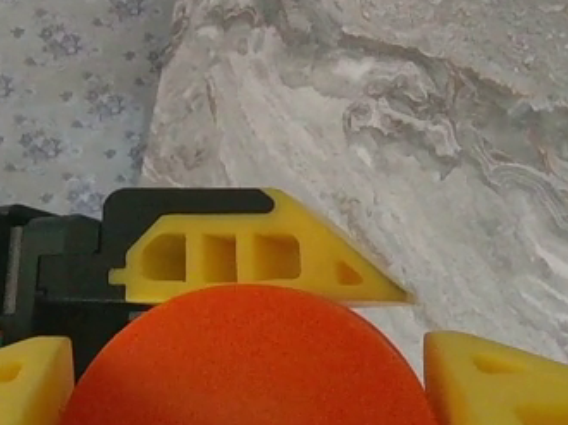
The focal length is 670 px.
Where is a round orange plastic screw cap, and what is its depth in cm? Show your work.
Pixel: (246, 405)
Endpoints: (67, 406), (429, 406)
Size in the image = 429 - 67 = 362 px
Real size ≈ 4.3 cm
Distance = focal length · real size / size in the image = 670 · 4.3 / 362 = 8.0 cm
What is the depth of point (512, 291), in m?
0.36
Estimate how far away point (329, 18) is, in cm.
51.4
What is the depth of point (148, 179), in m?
0.72
